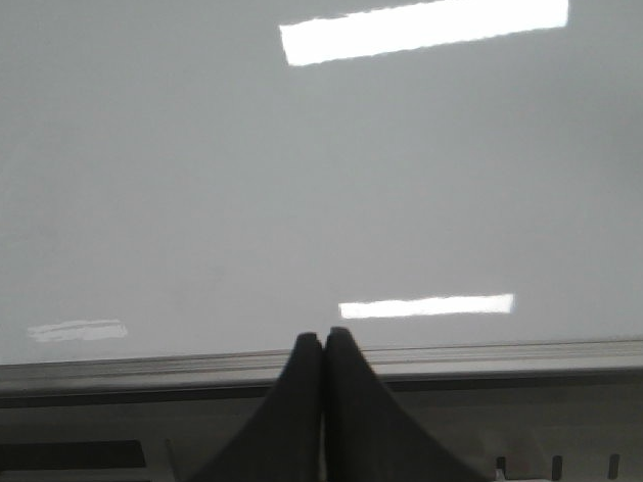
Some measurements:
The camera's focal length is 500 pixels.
If I'm looking through this camera, how far away is the spot at (442, 219)?
(A) 16.1 cm (B) 32.2 cm
=> (B)
What depth would a depth sensor at the camera report for the spot at (392, 344)?
(A) 48.4 cm (B) 21.0 cm (C) 31.9 cm (D) 13.8 cm
=> (C)
Depth of the spot at (399, 372) from the viewer?
(A) 31.0 cm (B) 90.5 cm (C) 154.5 cm (D) 53.0 cm
=> (A)
Camera distance of the spot at (319, 141)?
(A) 22.6 cm (B) 33.7 cm
=> (B)
The spot at (392, 344) and the spot at (580, 88): distance?
(A) 114.4 cm (B) 64.0 cm (C) 20.1 cm (D) 35.8 cm
=> (C)
Guess how far the spot at (580, 88) is from the lens.
(A) 49.0 cm (B) 20.2 cm (C) 76.2 cm (D) 31.5 cm
=> (D)
Distance between the spot at (166, 282) and the spot at (319, 141) please
(A) 1.5 cm (B) 14.0 cm (C) 6.7 cm (D) 3.2 cm
=> (B)
